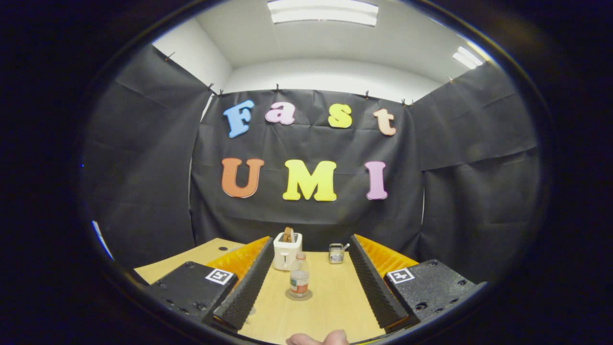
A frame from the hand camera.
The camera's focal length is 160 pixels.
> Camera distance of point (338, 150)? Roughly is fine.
roughly 44 in
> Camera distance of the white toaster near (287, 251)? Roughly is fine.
roughly 24 in
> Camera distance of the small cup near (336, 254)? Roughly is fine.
roughly 29 in
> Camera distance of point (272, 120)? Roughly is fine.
roughly 46 in
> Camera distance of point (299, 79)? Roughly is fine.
roughly 53 in
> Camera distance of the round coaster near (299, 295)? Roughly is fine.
roughly 16 in
